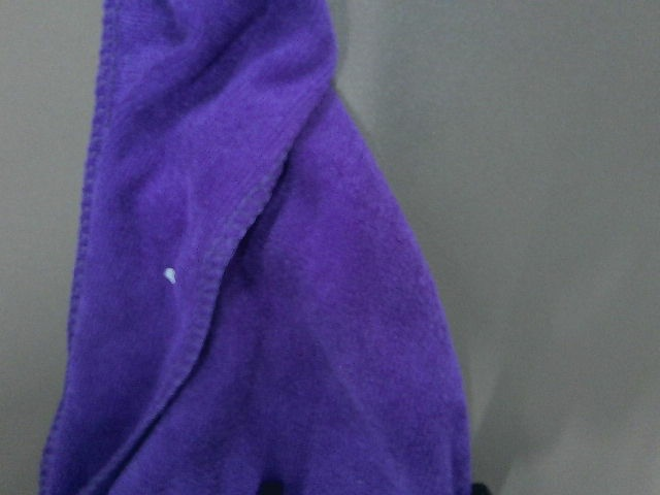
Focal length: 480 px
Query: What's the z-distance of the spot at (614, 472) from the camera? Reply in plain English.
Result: I'd say 14.4cm.
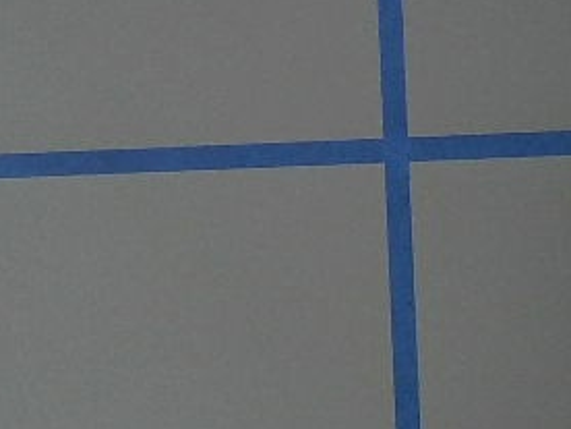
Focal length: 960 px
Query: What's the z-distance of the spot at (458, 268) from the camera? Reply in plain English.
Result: I'd say 39.0cm.
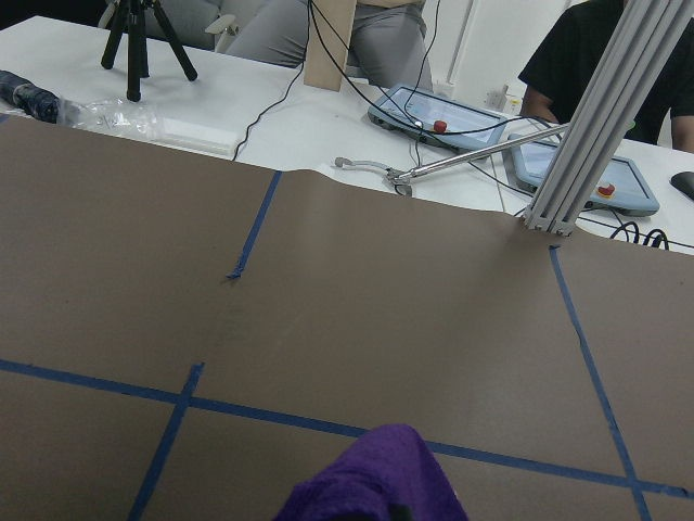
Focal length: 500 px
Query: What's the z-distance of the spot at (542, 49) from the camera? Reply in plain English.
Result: I'd say 151.6cm.
